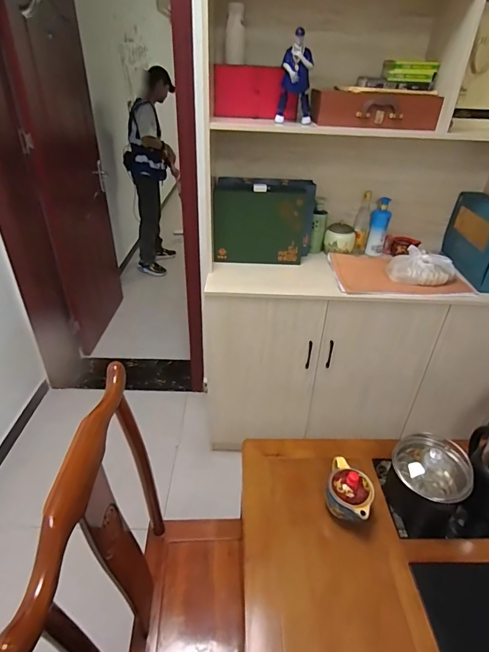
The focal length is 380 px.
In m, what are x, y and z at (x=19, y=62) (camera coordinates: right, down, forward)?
(-0.885, -1.034, 1.497)

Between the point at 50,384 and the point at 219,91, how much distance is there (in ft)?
5.223

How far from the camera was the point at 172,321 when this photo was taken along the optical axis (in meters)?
2.259

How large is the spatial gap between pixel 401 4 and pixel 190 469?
1.830 meters

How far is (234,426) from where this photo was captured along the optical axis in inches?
62.25

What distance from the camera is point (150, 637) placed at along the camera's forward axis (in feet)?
2.832

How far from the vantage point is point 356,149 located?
1.354m

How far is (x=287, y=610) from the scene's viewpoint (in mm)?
683

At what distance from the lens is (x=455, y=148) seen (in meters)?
1.368

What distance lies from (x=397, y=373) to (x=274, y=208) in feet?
2.591

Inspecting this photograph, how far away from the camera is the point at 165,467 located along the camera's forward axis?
168.4 centimetres

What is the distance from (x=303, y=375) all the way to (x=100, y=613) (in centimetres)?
96.0

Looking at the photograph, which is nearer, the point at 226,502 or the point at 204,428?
the point at 226,502

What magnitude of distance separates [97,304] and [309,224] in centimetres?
142.7

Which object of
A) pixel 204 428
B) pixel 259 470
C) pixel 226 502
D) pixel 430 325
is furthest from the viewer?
pixel 204 428

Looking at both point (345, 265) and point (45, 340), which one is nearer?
point (345, 265)

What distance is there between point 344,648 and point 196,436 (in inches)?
48.96

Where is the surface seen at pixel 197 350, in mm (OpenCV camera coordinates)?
(-232, 123, 1889)

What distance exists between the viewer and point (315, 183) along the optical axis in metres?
1.458

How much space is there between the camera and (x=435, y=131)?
1.171 meters

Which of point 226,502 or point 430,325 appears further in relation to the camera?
point 226,502

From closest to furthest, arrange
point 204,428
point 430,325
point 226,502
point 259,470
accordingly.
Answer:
point 259,470 < point 430,325 < point 226,502 < point 204,428

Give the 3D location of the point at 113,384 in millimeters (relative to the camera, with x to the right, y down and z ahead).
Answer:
(-270, 120, 788)
